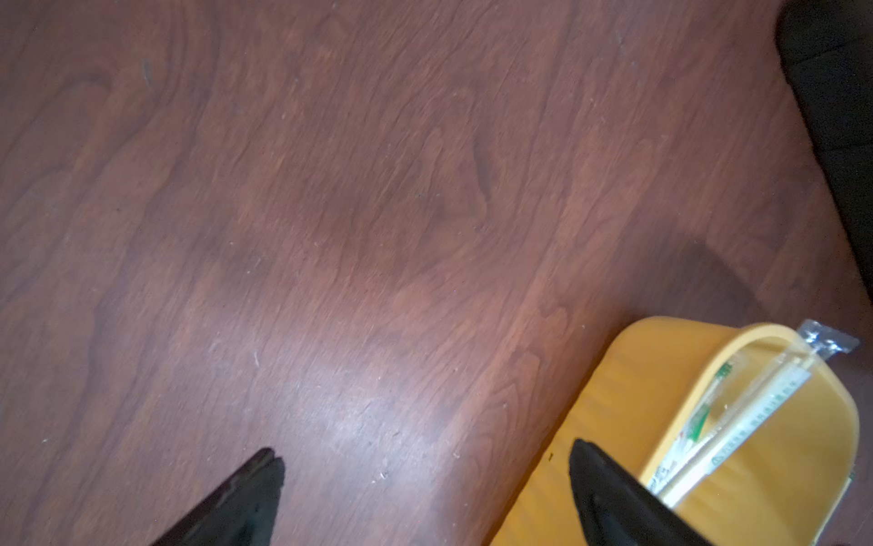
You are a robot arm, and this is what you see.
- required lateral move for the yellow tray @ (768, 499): Right.
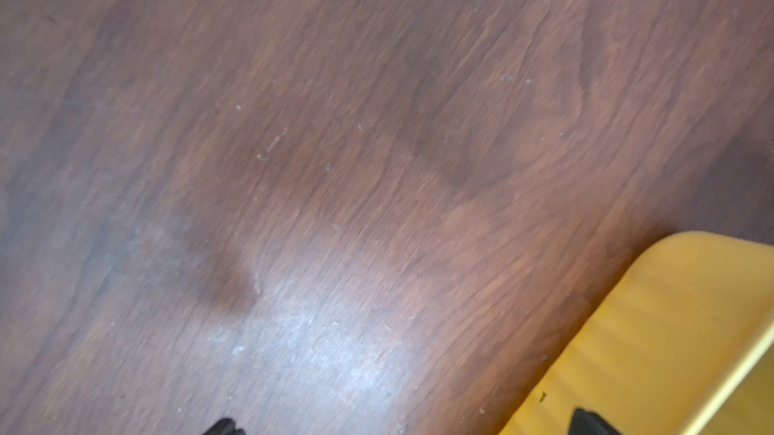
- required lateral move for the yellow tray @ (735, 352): Right.
